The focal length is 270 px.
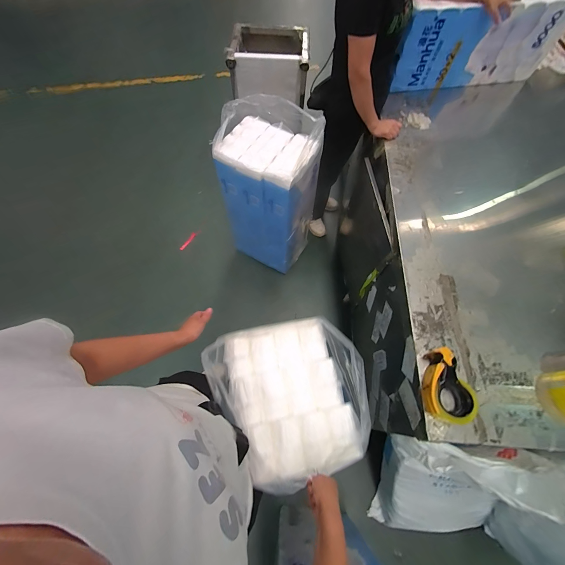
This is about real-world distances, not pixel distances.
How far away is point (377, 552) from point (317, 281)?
1265mm

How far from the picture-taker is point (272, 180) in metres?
1.06

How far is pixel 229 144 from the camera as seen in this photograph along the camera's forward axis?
44.16 inches

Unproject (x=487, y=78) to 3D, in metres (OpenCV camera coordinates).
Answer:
(0.994, -0.989, 1.290)

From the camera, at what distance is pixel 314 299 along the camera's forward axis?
1.65 meters

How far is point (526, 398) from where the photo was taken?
704 millimetres

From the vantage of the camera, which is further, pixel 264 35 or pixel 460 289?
pixel 264 35

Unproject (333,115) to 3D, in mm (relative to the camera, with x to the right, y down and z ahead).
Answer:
(236, -764, 1221)

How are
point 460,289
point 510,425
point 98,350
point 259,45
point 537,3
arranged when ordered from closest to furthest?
1. point 98,350
2. point 510,425
3. point 460,289
4. point 537,3
5. point 259,45

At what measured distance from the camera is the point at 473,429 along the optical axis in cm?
67.2

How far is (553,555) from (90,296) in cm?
234.4

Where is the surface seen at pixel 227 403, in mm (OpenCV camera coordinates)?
(-135, 300, 657)

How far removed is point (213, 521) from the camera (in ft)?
0.84

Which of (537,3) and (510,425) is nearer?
(510,425)

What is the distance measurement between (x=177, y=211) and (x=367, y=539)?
211.6cm

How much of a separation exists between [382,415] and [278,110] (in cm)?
131.3

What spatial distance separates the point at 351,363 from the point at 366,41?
3.438ft

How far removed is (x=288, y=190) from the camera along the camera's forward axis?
1.09 meters

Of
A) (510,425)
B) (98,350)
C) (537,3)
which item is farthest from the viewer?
(537,3)

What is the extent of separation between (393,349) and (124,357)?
804 mm

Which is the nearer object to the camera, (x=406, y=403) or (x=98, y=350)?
(x=98, y=350)

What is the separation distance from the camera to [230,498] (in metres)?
0.29

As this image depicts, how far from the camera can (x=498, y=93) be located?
134.5 cm
